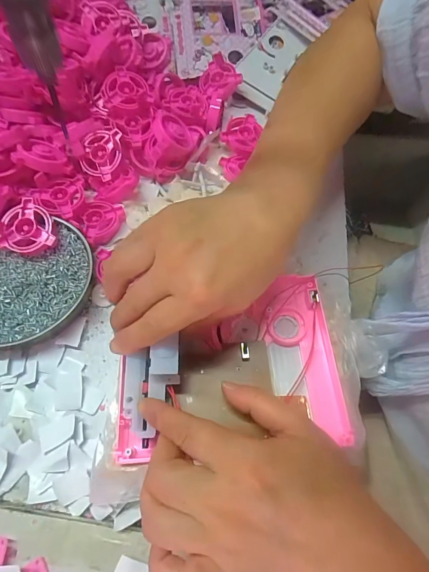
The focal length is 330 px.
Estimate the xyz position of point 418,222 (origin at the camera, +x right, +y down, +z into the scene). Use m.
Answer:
(0.566, -0.176, 0.926)

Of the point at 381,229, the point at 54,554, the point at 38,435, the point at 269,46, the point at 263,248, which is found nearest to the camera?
the point at 263,248

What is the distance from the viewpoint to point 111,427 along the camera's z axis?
0.811 ft

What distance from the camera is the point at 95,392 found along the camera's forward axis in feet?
0.93

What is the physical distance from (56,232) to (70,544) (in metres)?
0.25

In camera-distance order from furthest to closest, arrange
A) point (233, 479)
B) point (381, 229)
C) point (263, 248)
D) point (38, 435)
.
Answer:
point (381, 229) → point (38, 435) → point (263, 248) → point (233, 479)

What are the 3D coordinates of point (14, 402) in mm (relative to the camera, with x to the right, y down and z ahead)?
(-163, 95, 272)

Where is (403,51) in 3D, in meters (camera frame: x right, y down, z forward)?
(0.143, -0.177, 0.252)

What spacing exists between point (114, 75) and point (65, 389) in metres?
0.34

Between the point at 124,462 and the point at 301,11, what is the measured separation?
573mm

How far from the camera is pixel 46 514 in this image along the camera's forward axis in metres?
0.24

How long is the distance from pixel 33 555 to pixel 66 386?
0.11 m

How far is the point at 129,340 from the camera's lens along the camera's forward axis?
0.23 m

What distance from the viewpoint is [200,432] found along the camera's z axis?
0.641 feet

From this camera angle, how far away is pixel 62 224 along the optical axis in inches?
13.20

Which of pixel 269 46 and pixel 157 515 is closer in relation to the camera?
pixel 157 515

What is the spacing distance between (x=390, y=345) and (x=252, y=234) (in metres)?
0.18

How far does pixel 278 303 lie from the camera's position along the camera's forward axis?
0.911ft

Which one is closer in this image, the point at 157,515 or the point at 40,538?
the point at 157,515

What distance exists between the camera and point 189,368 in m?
0.26

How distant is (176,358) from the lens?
0.739ft

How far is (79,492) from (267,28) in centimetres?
57.7

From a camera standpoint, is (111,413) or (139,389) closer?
(139,389)
